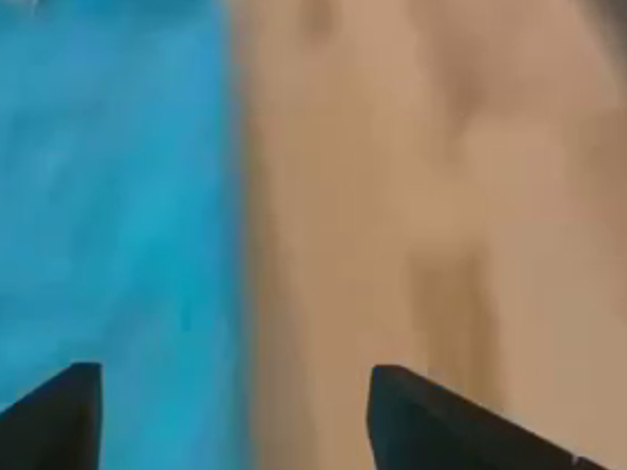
The camera is separated from the surface at (x=175, y=43) by 35.7 cm.
The segment joining the surface at (x=97, y=50) and the surface at (x=155, y=16) has a length of 3.7 cm.
The depth of the surface at (x=227, y=61) is 35.6 cm.
Straight-line distance, the surface at (x=146, y=10) to the surface at (x=498, y=135): 18.3 cm.
